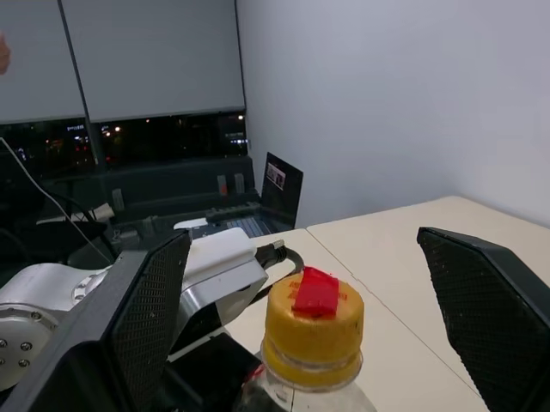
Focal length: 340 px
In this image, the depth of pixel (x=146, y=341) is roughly 2.7 in.
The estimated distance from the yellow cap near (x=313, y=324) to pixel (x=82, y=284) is 6.8 in.
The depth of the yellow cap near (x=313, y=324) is 3.6 in.
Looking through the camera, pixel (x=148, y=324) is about 2.8 in away.
